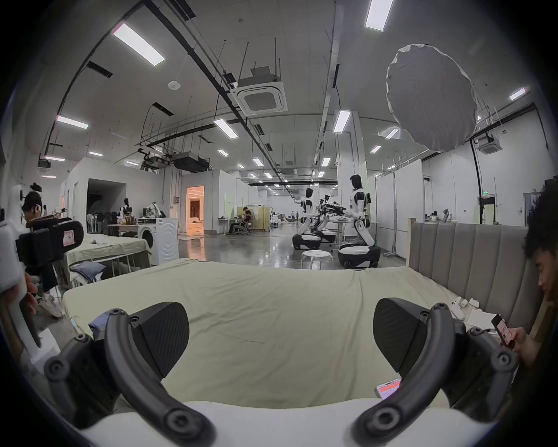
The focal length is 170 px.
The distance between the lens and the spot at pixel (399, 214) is 278 cm.
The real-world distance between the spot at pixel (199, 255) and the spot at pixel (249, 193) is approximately 549 cm.
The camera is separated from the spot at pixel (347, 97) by 466 cm.
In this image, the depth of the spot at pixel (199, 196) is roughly 779 cm.
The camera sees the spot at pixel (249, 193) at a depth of 860 cm.
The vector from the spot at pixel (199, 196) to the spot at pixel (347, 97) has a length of 801 cm.
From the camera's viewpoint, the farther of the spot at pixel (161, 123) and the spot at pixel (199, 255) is the spot at pixel (161, 123).
